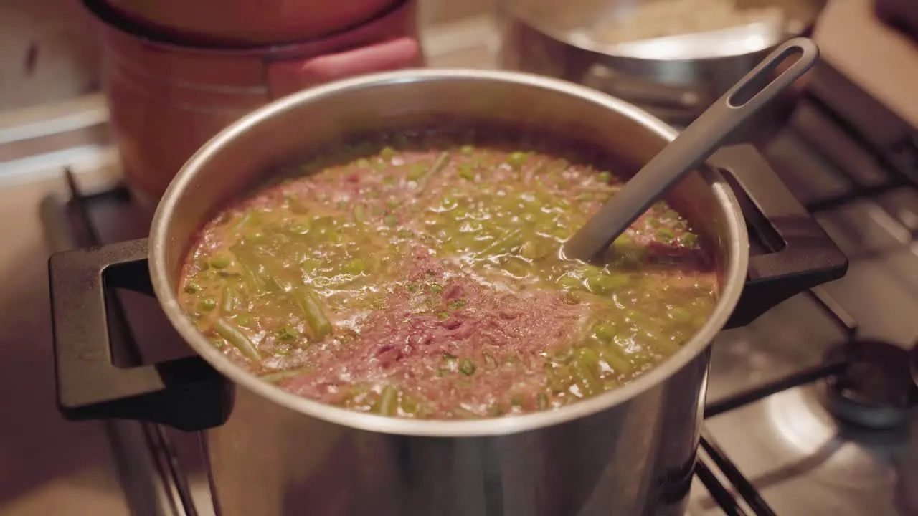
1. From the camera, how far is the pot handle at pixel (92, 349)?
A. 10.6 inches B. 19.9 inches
B
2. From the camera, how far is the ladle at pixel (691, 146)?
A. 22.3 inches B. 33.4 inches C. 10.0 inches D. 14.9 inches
A
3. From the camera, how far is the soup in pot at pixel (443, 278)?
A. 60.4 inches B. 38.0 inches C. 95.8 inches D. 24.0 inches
D
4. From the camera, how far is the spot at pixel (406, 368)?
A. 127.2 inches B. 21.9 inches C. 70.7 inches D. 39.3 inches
B
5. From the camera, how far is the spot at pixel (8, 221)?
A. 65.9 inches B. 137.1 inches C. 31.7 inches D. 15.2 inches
C
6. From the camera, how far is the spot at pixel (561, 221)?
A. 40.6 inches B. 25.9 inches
B
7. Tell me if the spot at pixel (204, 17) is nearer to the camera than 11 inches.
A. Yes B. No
B
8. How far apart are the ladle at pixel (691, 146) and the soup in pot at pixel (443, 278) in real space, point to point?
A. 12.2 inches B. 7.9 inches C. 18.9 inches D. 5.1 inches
D
